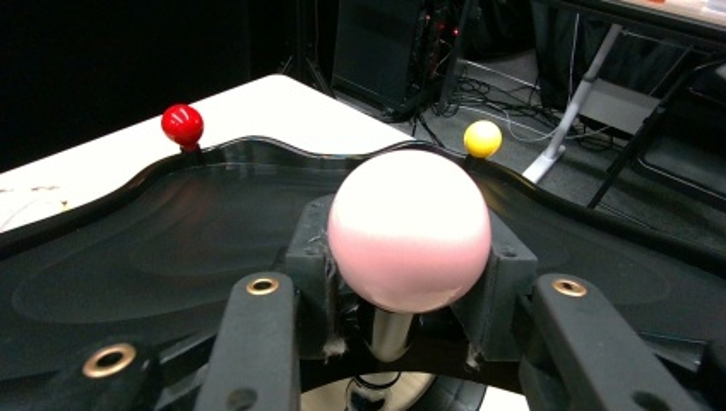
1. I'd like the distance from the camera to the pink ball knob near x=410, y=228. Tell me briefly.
0.071 meters, roughly.
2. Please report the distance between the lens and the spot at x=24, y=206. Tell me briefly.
Its depth is about 0.396 meters.
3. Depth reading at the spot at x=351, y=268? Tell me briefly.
I'd say 0.075 meters.
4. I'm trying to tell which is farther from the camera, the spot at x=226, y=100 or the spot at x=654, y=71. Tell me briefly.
My answer is the spot at x=654, y=71.
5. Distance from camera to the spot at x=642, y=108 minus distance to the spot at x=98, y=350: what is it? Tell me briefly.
I'd say 1.306 meters.
